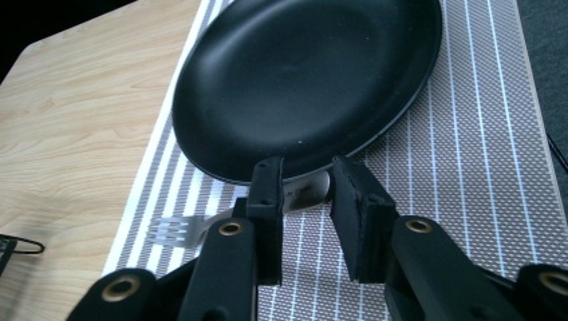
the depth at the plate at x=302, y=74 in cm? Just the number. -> 22.6
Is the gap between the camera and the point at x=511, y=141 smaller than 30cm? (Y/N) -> Y
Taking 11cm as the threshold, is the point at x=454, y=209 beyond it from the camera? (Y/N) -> Y
